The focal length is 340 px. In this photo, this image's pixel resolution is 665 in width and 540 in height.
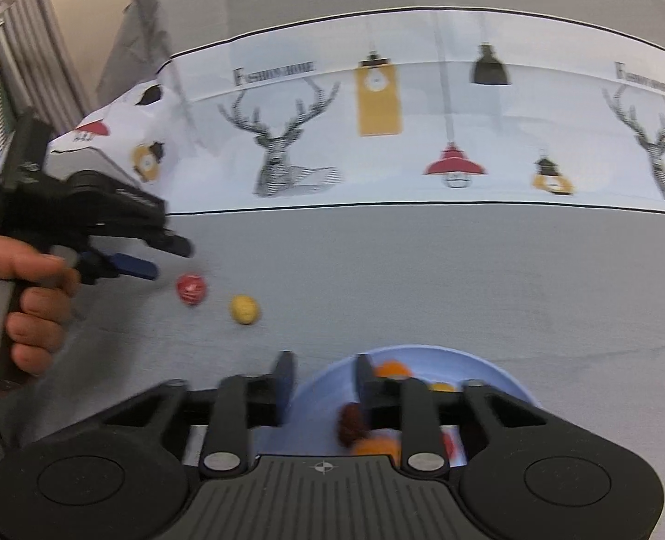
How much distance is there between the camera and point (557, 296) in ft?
0.90

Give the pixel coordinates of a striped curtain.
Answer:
(36, 40)

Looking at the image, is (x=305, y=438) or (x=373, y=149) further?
(x=373, y=149)

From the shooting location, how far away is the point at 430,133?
44.1 centimetres

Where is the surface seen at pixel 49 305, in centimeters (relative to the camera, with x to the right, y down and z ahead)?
(-18.1, 2.1, 16.7)

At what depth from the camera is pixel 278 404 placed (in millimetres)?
95

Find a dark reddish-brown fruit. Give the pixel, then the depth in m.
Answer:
(351, 423), 0.217 m

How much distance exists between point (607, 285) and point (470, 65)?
34.1 centimetres

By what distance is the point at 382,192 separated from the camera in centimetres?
42.7

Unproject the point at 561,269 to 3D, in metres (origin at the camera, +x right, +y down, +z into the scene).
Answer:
(0.230, -0.003, 0.294)

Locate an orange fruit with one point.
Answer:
[392, 369]

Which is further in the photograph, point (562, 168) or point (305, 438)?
point (562, 168)

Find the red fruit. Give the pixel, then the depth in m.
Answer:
(192, 288), 0.332 m

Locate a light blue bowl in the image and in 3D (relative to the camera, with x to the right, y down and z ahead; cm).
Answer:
(480,363), at (10.4, 6.5, 22.2)

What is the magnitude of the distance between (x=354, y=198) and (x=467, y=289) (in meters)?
0.19

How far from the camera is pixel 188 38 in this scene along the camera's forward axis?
1.464ft

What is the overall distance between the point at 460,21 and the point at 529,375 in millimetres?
464

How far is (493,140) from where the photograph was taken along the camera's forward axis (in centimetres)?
42.0

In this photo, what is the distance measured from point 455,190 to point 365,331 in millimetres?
227

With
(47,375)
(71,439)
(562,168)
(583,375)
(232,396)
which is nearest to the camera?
(71,439)

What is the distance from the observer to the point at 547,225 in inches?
13.31

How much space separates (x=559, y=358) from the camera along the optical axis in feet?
0.76

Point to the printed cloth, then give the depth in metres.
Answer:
[420, 109], 0.440 metres
